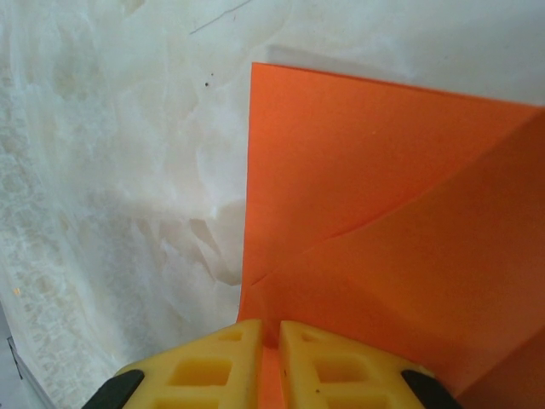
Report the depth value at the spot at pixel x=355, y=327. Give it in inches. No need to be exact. It's about 3 inches away.
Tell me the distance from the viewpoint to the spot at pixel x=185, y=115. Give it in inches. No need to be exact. Depth: 4 inches.
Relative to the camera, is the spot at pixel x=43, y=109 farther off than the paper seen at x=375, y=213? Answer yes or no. yes
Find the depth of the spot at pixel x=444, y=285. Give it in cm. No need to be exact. That's 6 centimetres.
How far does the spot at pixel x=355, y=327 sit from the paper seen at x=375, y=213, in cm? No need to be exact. I'd say 3 centimetres.
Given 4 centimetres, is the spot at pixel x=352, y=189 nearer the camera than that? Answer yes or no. no
